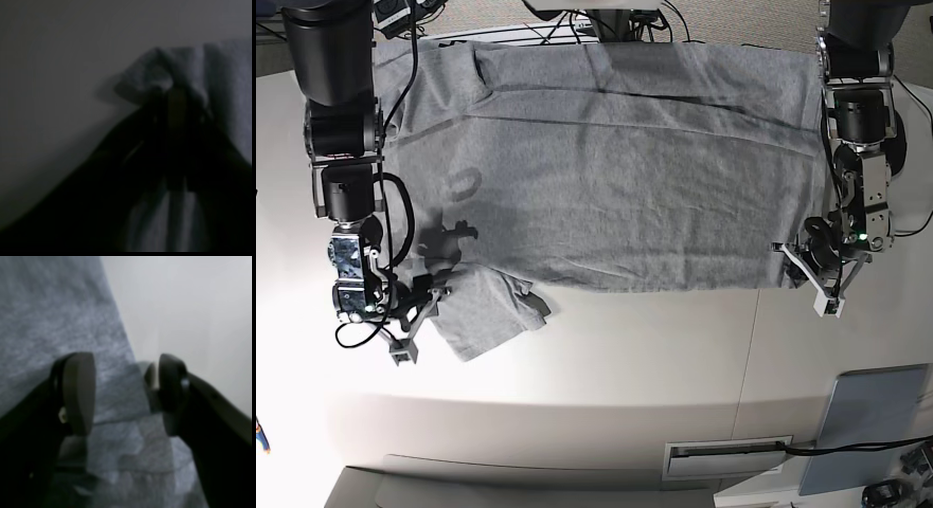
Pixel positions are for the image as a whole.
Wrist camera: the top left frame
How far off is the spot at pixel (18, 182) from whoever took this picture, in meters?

about 0.140 meters

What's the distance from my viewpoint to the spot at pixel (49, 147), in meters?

about 0.136 meters

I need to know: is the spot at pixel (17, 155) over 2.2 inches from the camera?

yes

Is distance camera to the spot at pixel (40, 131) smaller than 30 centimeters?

yes

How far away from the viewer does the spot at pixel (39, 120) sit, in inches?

about 5.4 inches

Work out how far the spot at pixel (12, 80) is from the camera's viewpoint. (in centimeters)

about 13.7 centimeters

